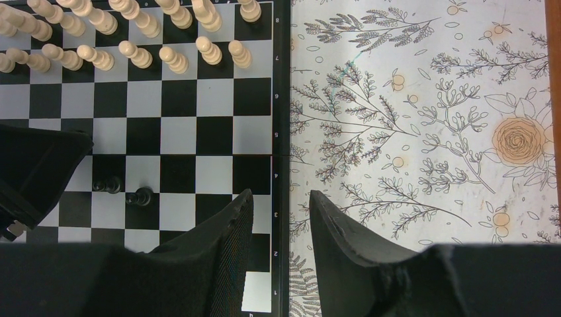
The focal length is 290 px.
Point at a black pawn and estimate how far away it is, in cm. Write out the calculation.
Pixel: (139, 198)
Endpoints: (126, 196), (151, 196)
Span in pixels = 151 − 126 = 25 px
Physical span ≈ 2.1 cm
Depth = focal length × physical span ÷ span in pixels = 290 × 2.1 ÷ 25 = 24.4 cm
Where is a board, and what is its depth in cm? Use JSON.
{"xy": [186, 129], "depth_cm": 24.2}
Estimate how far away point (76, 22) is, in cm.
24.4
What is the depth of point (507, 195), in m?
0.231
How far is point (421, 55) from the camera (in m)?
0.240
